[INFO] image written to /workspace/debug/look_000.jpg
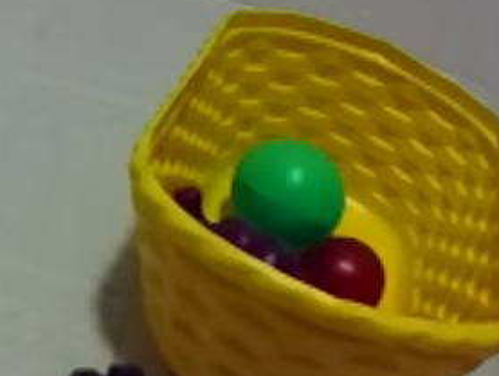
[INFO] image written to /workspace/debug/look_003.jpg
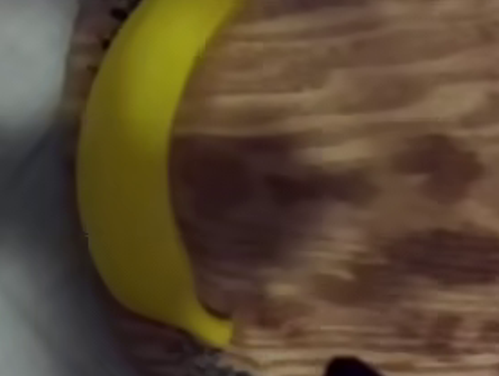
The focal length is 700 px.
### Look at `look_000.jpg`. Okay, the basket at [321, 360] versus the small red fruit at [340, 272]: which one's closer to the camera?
basket

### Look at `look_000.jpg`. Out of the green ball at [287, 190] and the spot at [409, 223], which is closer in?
green ball at [287, 190]

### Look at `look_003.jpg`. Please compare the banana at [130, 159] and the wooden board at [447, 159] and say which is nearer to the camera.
banana

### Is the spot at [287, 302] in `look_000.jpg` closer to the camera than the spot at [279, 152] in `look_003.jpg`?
yes

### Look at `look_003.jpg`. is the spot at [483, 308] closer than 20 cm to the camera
no

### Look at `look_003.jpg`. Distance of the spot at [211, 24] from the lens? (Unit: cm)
24.1

